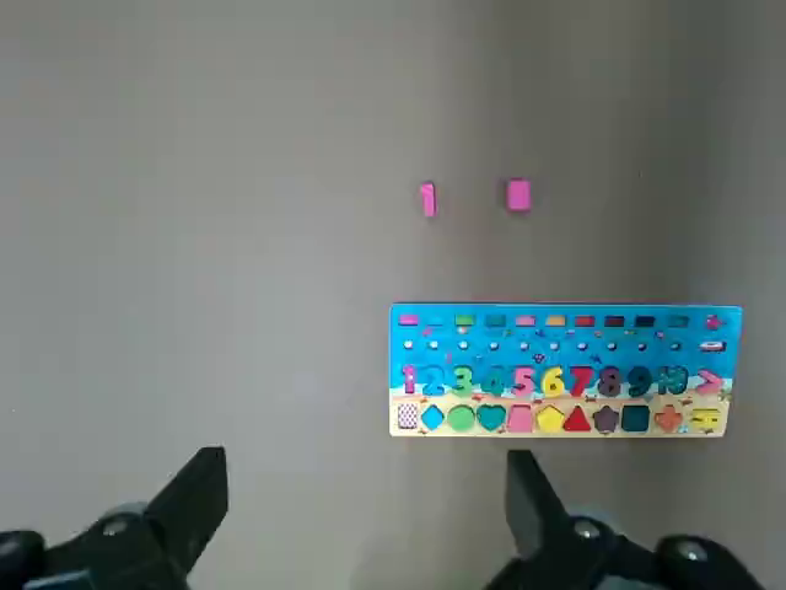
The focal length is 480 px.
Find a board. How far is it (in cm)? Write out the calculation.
Location: (566, 368)
Endpoints: (388, 370), (736, 370)
Apparent size = 736 - 388 = 348 px
Real size ~ 45.3 cm
Distance from the camera = focal length * real size / apparent size = 480 * 45.3 / 348 = 62.5 cm
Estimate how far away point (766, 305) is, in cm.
60.0
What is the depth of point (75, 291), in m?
0.607
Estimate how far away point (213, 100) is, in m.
0.564
